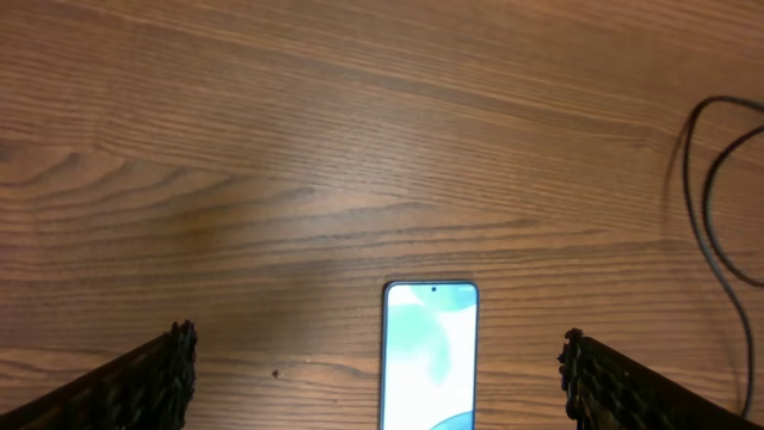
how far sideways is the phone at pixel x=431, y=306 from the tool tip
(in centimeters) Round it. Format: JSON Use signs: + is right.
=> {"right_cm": 4}
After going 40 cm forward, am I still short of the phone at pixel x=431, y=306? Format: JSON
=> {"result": false}
